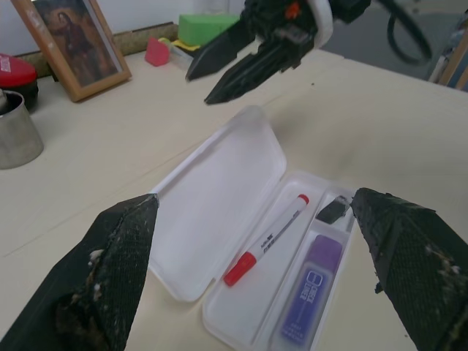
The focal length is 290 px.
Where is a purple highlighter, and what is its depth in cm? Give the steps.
Location: (301, 314)
Edge pixels: (292, 290), (325, 303)
Apparent size = √((325 − 292)² + (303 − 290)²) = 35 px
Actual size ≈ 2.8 cm
Distance = focal length × actual size ÷ apparent size = 290 × 2.8 ÷ 35 = 23.2 cm
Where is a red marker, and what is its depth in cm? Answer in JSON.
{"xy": [262, 245], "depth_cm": 27.4}
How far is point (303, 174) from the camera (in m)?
0.36
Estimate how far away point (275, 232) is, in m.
0.29
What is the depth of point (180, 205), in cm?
23.1
